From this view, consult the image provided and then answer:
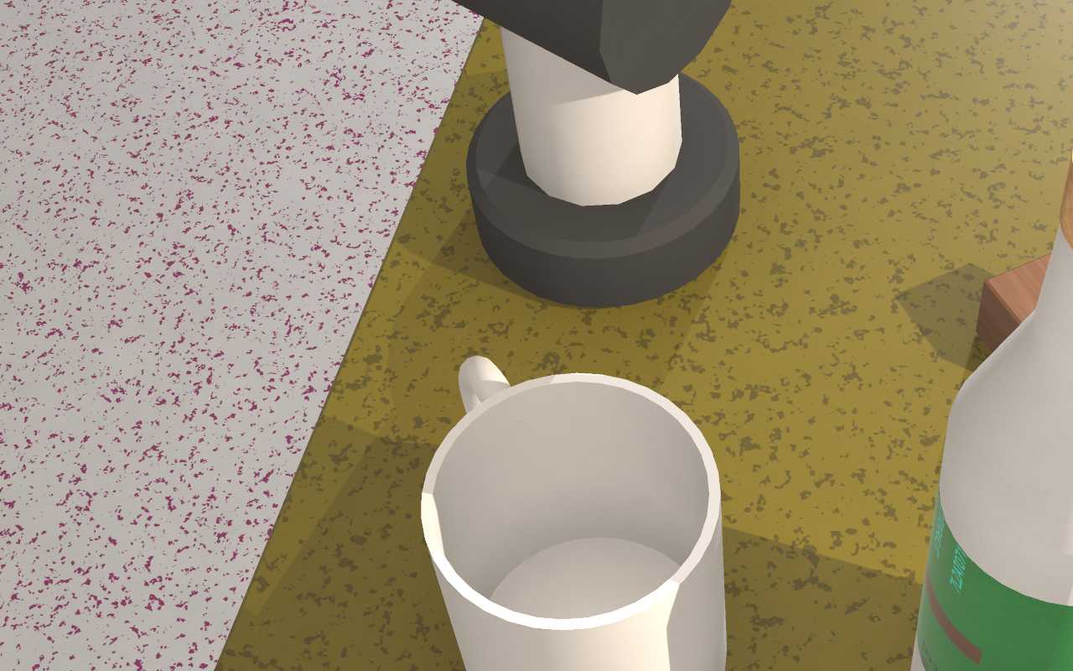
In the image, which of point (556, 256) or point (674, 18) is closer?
point (674, 18)

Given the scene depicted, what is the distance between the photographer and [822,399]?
22.22 inches

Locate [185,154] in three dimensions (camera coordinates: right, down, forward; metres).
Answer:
(-0.381, -0.196, 1.821)

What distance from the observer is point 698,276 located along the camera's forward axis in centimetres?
60.3

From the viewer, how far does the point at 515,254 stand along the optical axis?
58.8cm

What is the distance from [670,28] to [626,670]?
0.196 metres

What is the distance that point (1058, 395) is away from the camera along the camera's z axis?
34.9cm

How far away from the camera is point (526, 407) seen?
1.560 feet

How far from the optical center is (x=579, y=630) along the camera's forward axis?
42.3 centimetres

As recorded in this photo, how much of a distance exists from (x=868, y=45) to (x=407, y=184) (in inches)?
44.32

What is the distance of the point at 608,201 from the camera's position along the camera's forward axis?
1.904ft

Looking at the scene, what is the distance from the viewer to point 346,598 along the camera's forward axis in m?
0.538

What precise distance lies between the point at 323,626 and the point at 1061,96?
1.116 feet

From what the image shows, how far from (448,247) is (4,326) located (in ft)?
3.897

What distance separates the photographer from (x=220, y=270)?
1.713 metres

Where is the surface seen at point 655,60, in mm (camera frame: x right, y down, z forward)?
(37, -85, 517)

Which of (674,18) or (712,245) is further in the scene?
(712,245)

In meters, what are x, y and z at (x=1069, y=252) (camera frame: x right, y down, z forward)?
(0.103, -0.016, 0.324)

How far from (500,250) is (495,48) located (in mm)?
127

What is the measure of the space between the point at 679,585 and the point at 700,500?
5.0 cm

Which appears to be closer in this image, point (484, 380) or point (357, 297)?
point (484, 380)

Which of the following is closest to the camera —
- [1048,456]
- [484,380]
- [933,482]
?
[1048,456]

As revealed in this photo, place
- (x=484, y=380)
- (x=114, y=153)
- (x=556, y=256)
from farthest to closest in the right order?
1. (x=114, y=153)
2. (x=556, y=256)
3. (x=484, y=380)
